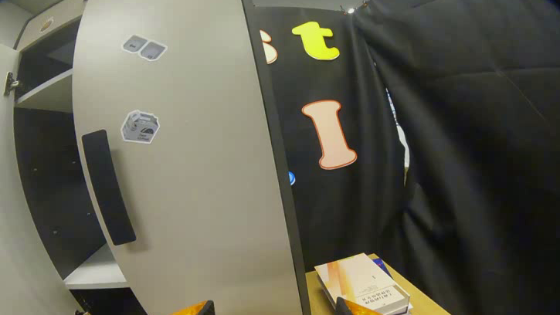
Question: Please estimate how far pixel (414, 99) lies from pixel (425, 106). [centimetres] Round it. Just the number.
Answer: 6

Question: Which of these is closer to the viewer: pixel (458, 107) or pixel (438, 211)?
Answer: pixel (458, 107)

Question: Give a pixel on the matt black handle, and its distance along the optical axis in centimetres.
Answer: (109, 186), 25 cm

Question: What's the z-distance of the can from the camera? [centimetres] Round it. Just the number.
Answer: Not in frame

